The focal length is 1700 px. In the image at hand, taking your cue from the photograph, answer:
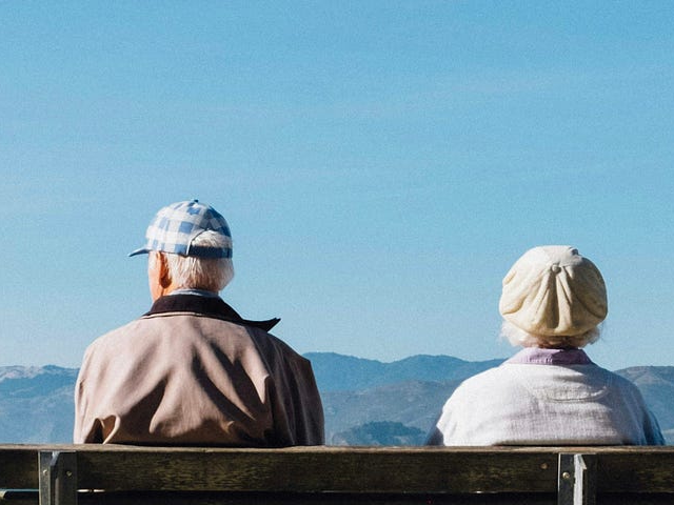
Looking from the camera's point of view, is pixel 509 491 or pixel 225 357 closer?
pixel 509 491

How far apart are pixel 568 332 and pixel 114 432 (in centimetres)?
132

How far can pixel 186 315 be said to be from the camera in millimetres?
4981

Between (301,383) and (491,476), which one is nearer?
(491,476)

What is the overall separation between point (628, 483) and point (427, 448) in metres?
0.47

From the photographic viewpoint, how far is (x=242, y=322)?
198 inches

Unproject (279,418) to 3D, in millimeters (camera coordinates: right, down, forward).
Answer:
(-165, 476, 4879)

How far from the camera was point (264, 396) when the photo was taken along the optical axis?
4.79 metres

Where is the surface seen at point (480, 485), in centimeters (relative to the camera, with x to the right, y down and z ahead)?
(32, 52, 375)

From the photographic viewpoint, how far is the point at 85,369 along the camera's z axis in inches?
198

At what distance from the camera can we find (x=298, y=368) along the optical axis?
5151 mm

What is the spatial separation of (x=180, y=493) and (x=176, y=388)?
1.00 meters

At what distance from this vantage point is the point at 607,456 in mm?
3787

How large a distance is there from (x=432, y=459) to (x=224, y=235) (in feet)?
5.32

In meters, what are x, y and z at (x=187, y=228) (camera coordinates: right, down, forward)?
(-0.45, -0.07, 5.13)

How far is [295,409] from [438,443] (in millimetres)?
478

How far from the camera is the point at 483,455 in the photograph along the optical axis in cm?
374

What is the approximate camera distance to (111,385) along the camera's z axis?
15.9 ft

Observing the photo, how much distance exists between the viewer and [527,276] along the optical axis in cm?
490

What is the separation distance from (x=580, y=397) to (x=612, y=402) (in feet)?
0.34
